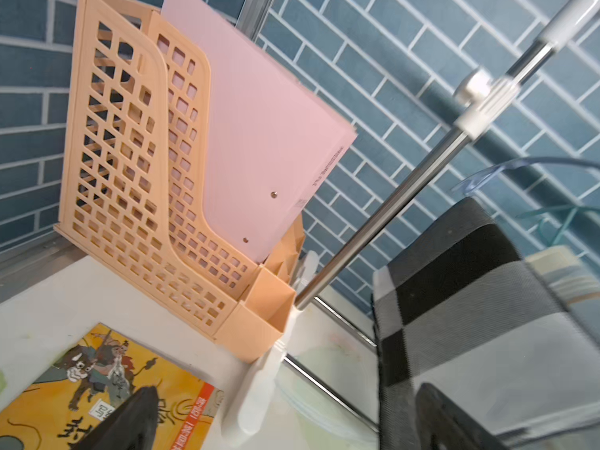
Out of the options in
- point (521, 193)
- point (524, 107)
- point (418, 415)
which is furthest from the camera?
point (521, 193)

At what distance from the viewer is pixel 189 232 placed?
385mm

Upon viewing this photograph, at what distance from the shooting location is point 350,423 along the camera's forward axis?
0.413m

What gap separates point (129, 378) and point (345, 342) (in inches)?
15.09

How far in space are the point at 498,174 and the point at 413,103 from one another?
19.0cm

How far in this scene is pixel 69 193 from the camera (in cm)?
30.7

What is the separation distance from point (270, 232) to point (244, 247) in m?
0.053

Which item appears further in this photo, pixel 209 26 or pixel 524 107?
pixel 524 107

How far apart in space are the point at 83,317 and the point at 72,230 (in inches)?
4.45

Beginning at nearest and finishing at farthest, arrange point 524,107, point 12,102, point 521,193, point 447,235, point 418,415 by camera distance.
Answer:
point 418,415
point 12,102
point 447,235
point 524,107
point 521,193

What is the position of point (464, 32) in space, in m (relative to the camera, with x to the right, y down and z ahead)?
(0.254, -0.278, 0.443)

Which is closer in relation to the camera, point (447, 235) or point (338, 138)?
point (338, 138)

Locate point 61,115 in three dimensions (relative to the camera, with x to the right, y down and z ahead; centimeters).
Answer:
(-27.3, -11.6, 29.3)

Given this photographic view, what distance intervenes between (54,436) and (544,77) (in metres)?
0.733

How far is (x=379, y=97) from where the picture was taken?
50.3 centimetres

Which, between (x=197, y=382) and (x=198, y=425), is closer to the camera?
(x=198, y=425)

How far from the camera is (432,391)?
8.5 cm

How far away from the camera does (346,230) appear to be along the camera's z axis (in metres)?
0.595

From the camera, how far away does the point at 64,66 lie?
0.268 metres

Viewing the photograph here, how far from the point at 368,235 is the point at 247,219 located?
164 millimetres

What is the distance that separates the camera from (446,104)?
48.1 centimetres

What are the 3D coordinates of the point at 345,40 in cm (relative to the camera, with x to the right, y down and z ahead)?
(7.8, -30.2, 48.8)

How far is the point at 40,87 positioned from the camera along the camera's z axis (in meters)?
0.260
